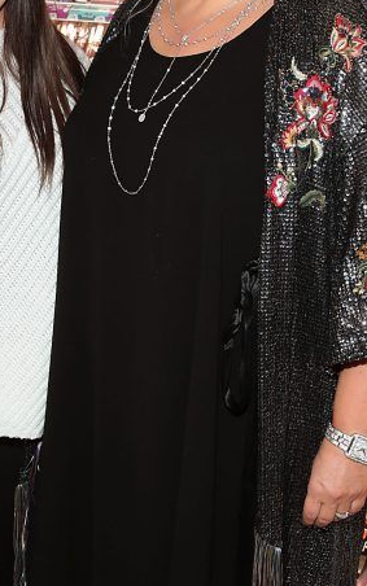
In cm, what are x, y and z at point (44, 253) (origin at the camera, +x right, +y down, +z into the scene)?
(-22, -6, 163)

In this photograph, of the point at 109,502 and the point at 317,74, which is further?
the point at 109,502

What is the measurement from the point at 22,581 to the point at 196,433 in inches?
22.6

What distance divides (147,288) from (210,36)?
367mm

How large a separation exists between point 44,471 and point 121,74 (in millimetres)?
654

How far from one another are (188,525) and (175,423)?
16 centimetres

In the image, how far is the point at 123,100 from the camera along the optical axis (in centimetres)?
153

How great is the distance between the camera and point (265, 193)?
1.42 m

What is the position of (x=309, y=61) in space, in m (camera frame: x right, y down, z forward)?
(0.16, -0.30, 1.37)

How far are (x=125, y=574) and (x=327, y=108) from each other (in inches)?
33.1

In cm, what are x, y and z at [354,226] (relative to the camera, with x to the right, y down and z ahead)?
(22, -9, 138)

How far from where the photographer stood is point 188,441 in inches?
60.6

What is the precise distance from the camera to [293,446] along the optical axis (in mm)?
1540

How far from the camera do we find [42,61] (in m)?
1.64

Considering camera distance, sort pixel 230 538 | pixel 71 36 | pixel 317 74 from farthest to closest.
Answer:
pixel 71 36 → pixel 230 538 → pixel 317 74

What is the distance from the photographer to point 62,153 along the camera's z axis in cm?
160

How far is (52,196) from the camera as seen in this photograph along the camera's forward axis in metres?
1.62

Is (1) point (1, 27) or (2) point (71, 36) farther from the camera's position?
(2) point (71, 36)

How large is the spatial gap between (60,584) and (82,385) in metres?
0.39

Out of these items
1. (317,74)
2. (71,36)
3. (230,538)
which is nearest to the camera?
(317,74)

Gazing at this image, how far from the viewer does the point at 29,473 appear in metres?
1.80

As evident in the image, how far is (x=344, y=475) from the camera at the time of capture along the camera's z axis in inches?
58.2
